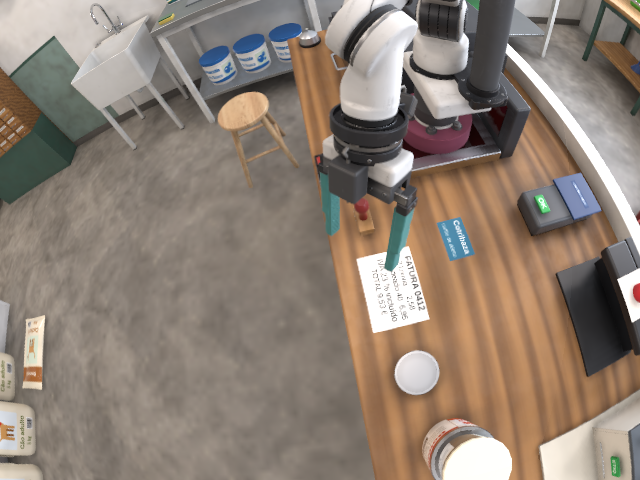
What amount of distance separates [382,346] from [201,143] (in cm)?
213.2

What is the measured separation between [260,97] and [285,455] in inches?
70.77

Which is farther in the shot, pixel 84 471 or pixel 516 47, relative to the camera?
pixel 516 47

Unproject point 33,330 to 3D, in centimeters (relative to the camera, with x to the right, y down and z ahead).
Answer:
(-229.3, 72.4, 178.2)

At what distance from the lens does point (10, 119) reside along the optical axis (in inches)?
72.89

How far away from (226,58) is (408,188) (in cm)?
220.9

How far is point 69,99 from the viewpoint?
222.7 centimetres

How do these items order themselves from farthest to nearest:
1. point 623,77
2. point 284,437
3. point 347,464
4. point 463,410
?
point 623,77 > point 284,437 > point 347,464 > point 463,410

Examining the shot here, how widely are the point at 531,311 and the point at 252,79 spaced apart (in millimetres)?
2198

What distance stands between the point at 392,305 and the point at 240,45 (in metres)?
2.145

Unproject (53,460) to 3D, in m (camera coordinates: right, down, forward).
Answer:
(-1.911, 1.581, 1.344)

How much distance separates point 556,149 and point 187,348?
1.786m

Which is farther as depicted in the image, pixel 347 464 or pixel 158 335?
pixel 158 335

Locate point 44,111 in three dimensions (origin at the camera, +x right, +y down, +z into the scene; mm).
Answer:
(-2767, -1291, 2212)

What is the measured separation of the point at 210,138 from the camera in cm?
220.4

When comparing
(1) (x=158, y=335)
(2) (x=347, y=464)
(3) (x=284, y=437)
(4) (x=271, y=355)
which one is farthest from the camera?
(1) (x=158, y=335)

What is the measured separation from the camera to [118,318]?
1.717 metres

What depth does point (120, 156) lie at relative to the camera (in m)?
2.410

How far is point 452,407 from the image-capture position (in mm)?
471

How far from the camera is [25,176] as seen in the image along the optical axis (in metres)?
2.507

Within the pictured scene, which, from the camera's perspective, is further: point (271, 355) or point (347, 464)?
point (271, 355)

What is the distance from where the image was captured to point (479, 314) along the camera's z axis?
1.737ft

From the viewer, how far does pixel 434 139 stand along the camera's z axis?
2.028 feet
